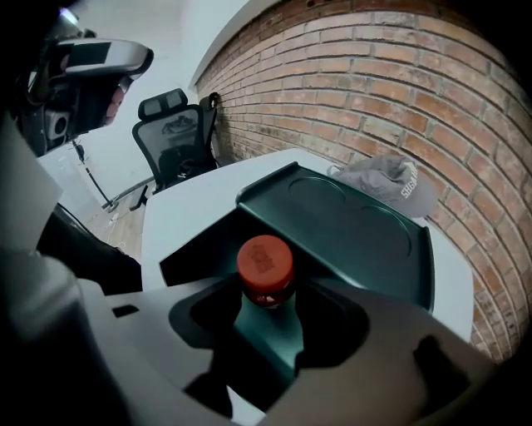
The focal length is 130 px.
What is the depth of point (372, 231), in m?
0.121
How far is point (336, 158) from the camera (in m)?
0.404
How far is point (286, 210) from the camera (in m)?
0.149
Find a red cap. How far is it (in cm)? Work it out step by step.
Pixel: (265, 268)
Endpoints: (265, 235), (265, 293)
Span in pixels = 293 − 235 = 58 px
True span ≈ 4.1 cm
Distance = focal length × true span / span in pixels = 130 × 4.1 / 58 = 9.2 cm
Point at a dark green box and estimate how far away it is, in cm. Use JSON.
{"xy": [199, 250], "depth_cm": 14.7}
